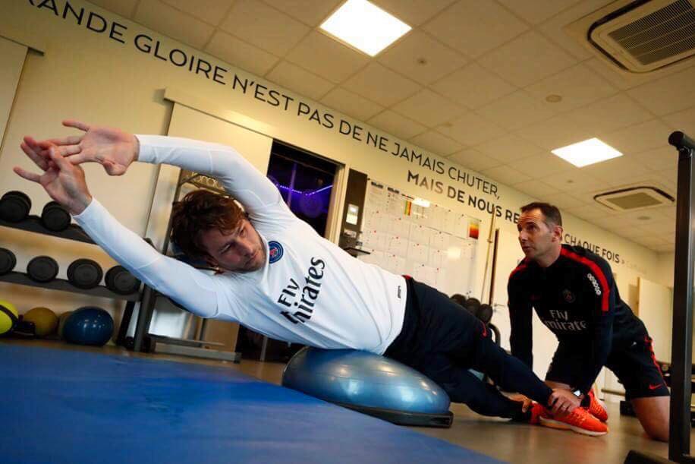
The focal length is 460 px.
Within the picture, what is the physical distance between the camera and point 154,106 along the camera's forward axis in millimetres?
3914

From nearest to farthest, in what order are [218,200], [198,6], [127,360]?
[218,200] → [127,360] → [198,6]

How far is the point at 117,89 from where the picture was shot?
12.3 ft

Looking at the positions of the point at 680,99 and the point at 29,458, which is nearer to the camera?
the point at 29,458

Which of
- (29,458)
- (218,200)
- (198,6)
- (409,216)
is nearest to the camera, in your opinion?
(29,458)

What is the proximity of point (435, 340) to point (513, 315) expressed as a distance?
2.70ft

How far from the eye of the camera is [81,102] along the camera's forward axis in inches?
142

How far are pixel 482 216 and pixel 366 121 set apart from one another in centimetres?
213

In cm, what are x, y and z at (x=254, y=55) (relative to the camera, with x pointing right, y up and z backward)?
(-84, 159, -417)

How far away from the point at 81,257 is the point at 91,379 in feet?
7.99

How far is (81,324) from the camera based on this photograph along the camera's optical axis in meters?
3.03

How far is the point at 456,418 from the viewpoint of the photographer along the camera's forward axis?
7.50 feet

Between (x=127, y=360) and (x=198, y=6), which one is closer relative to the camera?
(x=127, y=360)

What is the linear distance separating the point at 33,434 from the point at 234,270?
926 millimetres

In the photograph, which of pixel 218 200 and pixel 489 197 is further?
pixel 489 197

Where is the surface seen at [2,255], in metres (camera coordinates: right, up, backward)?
(-2.22, -0.15, -2.97)

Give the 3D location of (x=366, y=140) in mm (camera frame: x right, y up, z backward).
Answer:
(219, 1030, -5219)

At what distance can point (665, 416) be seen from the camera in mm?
2354

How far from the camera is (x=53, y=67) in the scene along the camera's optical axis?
11.5 ft

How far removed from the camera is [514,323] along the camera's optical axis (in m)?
2.63

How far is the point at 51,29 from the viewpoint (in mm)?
3512

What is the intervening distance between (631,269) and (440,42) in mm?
6313

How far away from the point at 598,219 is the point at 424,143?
3.53 meters
